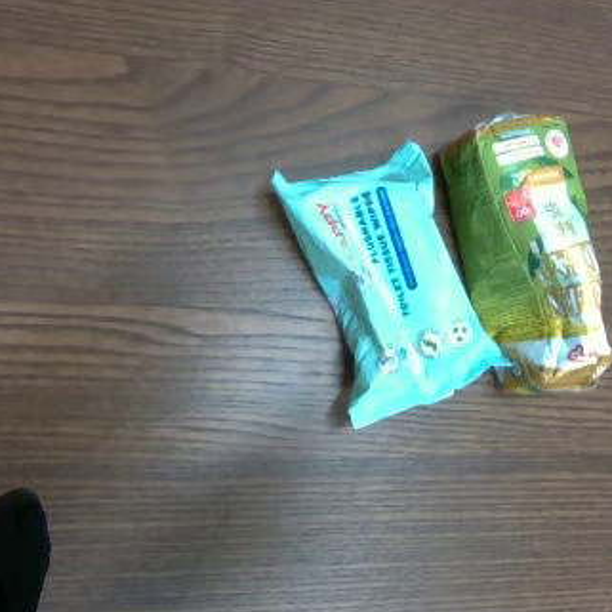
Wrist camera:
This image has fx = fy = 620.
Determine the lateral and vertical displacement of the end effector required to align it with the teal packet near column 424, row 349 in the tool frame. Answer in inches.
Right 1.2 in; down 2.8 in

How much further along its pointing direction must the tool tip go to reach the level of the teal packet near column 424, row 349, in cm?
17.8 cm

